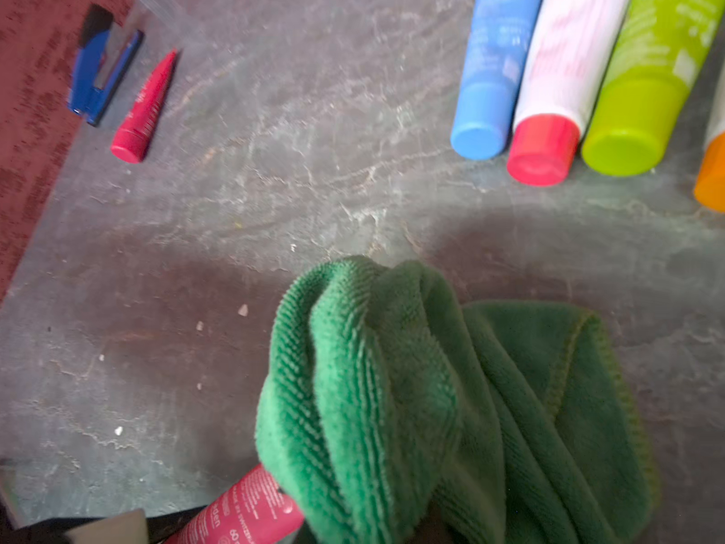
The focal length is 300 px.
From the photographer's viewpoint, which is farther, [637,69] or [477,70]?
[477,70]

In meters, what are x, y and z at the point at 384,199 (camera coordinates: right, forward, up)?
(0.015, 0.198, 0.044)

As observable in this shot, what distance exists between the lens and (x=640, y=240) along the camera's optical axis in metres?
0.129

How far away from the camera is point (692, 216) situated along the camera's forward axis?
4.79 inches

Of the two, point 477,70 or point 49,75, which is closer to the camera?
point 477,70

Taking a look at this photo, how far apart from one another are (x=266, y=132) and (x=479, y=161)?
19.2 centimetres

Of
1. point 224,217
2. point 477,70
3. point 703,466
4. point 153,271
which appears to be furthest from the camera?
point 153,271

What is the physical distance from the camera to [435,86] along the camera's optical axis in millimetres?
200

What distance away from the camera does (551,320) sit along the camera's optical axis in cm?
12.6

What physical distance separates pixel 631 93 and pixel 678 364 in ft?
0.337

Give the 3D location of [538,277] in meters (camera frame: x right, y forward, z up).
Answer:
(0.086, 0.144, -0.002)

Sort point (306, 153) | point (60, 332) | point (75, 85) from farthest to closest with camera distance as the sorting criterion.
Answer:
1. point (75, 85)
2. point (60, 332)
3. point (306, 153)

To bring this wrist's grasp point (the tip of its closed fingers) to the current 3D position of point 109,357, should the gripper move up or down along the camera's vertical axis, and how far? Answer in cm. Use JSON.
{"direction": "down", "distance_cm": 2.8}

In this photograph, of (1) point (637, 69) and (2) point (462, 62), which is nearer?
(1) point (637, 69)

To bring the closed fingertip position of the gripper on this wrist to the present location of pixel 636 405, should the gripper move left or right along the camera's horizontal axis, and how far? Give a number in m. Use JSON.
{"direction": "right", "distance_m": 0.104}

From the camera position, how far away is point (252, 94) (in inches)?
11.84

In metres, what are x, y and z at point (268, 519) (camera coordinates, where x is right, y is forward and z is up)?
(-0.047, 0.157, -0.116)

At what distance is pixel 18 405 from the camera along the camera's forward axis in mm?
376

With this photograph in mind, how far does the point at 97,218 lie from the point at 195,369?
0.292 m

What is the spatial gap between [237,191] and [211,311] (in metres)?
0.099

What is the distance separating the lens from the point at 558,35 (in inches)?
5.65

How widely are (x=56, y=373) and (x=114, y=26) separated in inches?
18.09

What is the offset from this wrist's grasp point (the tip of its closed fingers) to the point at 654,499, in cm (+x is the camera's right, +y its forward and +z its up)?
(9.9, 0.8, -2.6)

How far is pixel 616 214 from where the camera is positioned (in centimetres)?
13.5

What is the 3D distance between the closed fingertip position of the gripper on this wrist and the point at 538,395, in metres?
0.068

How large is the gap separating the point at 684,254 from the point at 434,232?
108 millimetres

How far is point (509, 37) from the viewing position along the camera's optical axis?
159 millimetres
